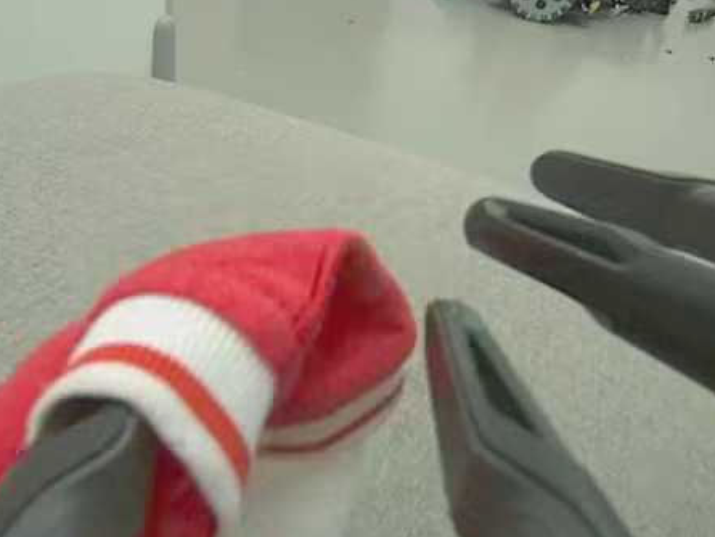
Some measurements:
> What's the distance between pixel (x=169, y=348) and pixel (x=566, y=71)?
A: 470.2 centimeters
B: 180.8 centimeters
C: 291.6 centimeters
C
> What's the depth to pixel (x=436, y=97)?
A: 56.6 centimeters
B: 449.3 centimeters
C: 225.3 centimeters
D: 113.0 centimeters
C
> What is the distance between the camera and pixel (x=469, y=409)?
A: 13.5 centimeters
B: 5.8 centimeters
C: 3.8 centimeters
D: 8.8 centimeters
D
> Depth of pixel (x=566, y=71) minus depth of pixel (x=169, y=348)?
A: 445.3 centimeters
B: 1179.8 centimeters
C: 724.8 centimeters
D: 273.5 centimeters
D
